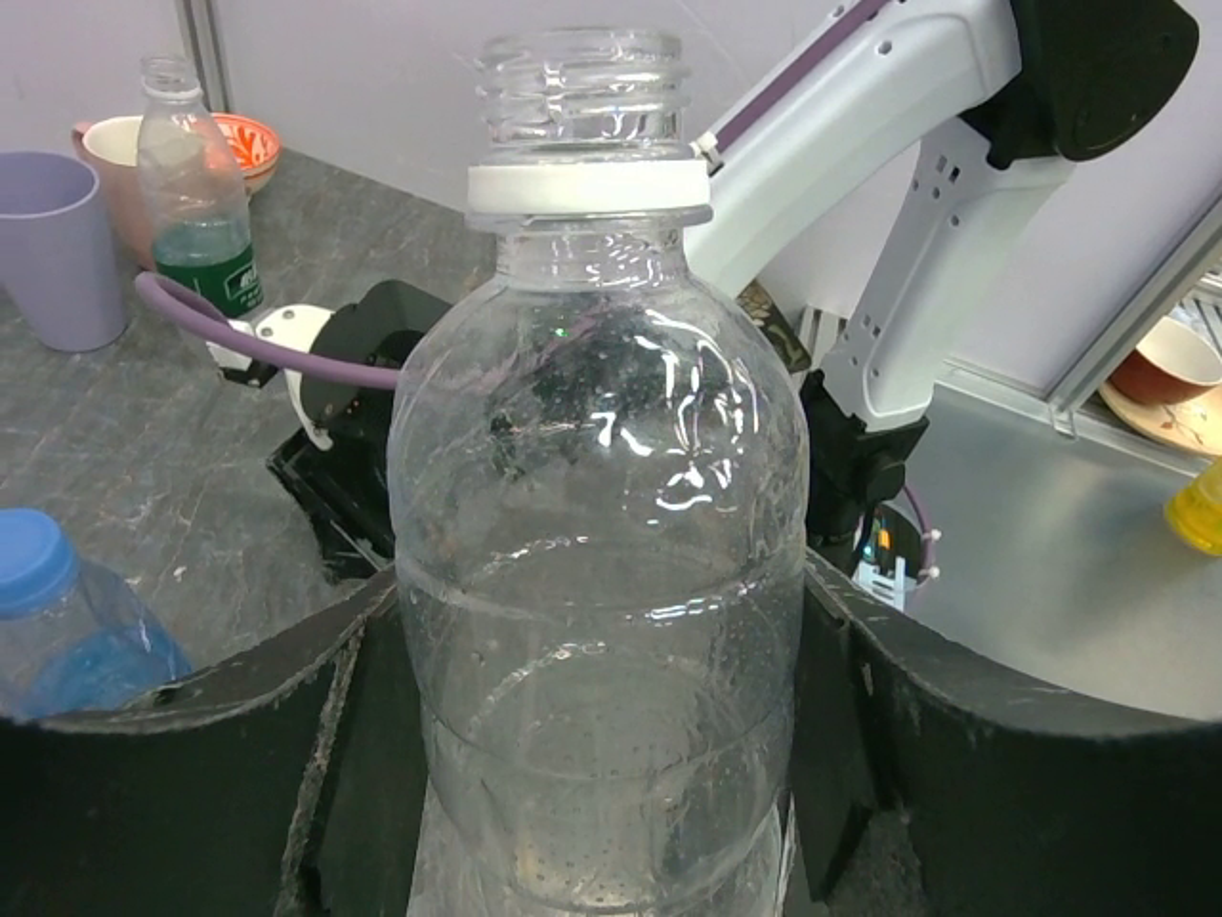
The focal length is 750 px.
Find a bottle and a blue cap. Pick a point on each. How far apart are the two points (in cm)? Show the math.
Bottle: pixel (596, 457), depth: about 8.2 cm
Blue cap: pixel (35, 549), depth: about 24.1 cm
Difference in the image plane: about 19.1 cm
Depth difference = 24.1 - 8.2 = 15.9 cm
Total distance = sqrt(difference in the image plane^2 + depth difference^2) = sqrt(19.1^2 + 15.9^2) = 24.9 cm
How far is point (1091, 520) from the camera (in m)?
0.699
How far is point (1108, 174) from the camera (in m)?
0.649
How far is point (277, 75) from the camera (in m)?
0.829
